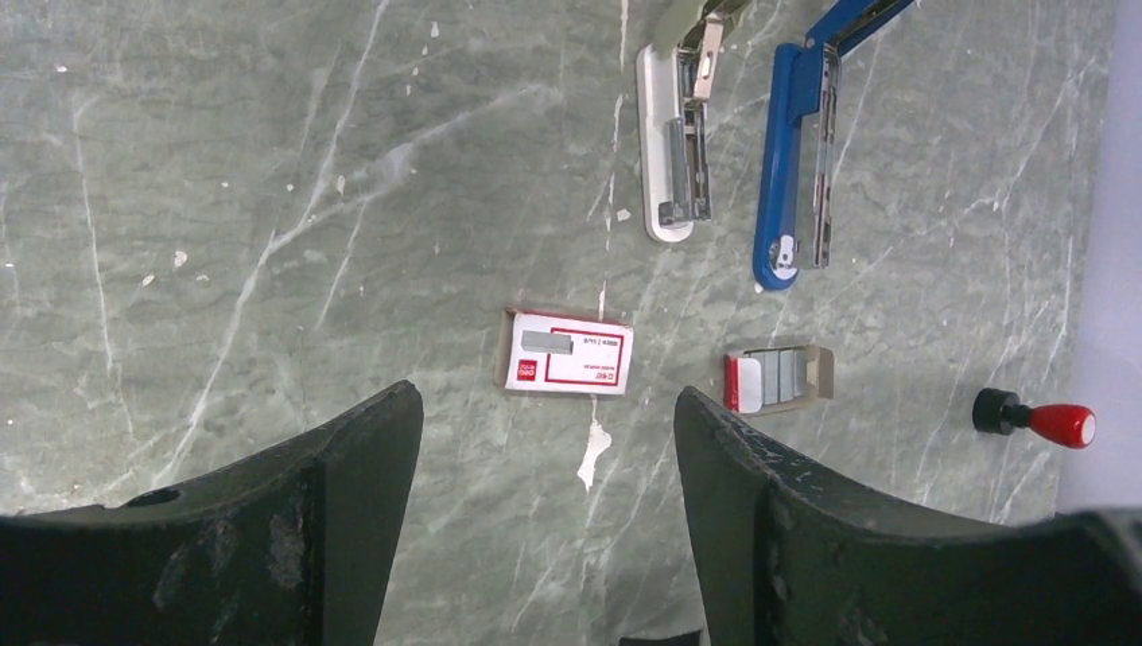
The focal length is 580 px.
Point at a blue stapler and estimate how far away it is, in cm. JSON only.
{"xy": [807, 63], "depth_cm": 34.7}
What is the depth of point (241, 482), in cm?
8.2
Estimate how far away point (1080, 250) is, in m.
0.599
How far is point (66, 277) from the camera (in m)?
0.205
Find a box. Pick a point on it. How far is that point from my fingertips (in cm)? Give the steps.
Where the fingertips would meet: at (545, 395), depth ~ 14.9 cm
Box: at (560, 353), depth ~ 28.7 cm
Ahead = object depth - fingertip depth = 28.7 - 14.9 = 13.8 cm
Right of the fingertips ~ 0.2 cm
Down from the fingertips ~ -0.4 cm
Straight-line distance = sqrt(ahead**2 + right**2 + down**2) = sqrt(13.8**2 + 0.2**2 + (-0.4)**2) = 13.8 cm
